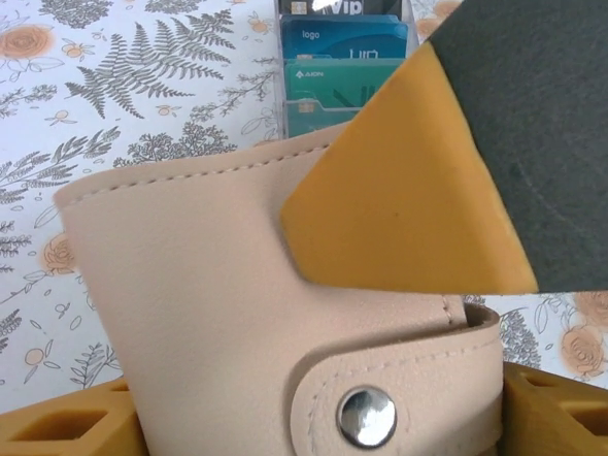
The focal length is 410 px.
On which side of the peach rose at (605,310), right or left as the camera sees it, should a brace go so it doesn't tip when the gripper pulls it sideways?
Left.
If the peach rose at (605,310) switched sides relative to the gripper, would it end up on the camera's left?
Yes.
